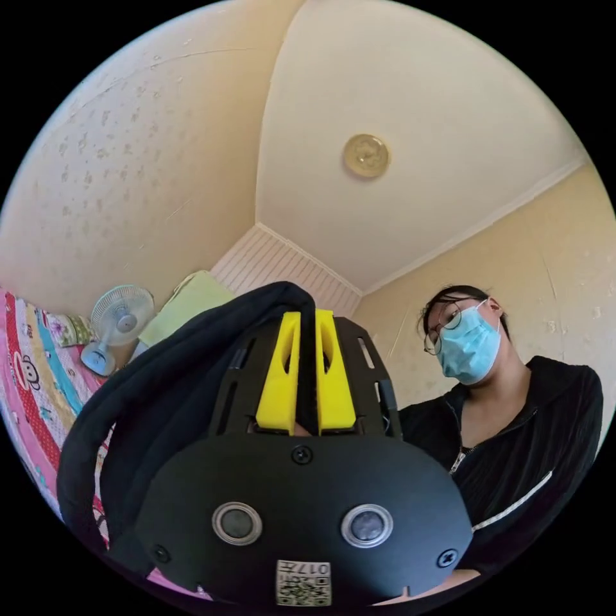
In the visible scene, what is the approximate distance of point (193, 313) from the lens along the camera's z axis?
1.999 m
